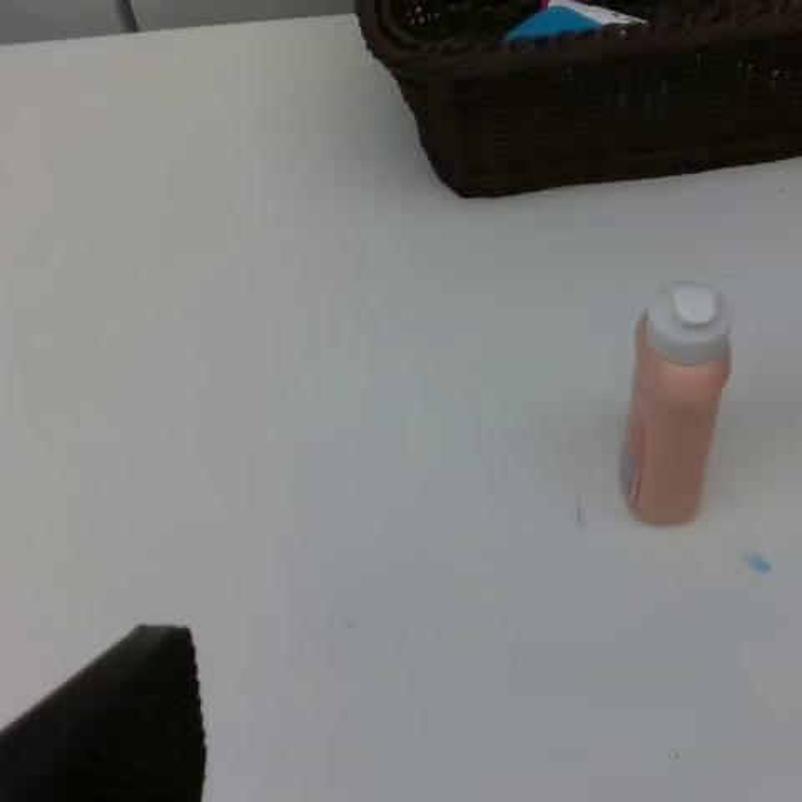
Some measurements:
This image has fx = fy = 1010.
Operator: Which image direction, right or left, takes a centred tool toward the dark basket at pixel (x=724, y=82)?
Robot: right
Operator: If the camera pans steadily, which direction, right or left, keeps the pink bottle at pixel (x=684, y=333) in view the longest?
Robot: right
Operator: Which way should the dark basket at pixel (x=724, y=82) slide to reach the nearer side edge of the photo, left or right?
Robot: right
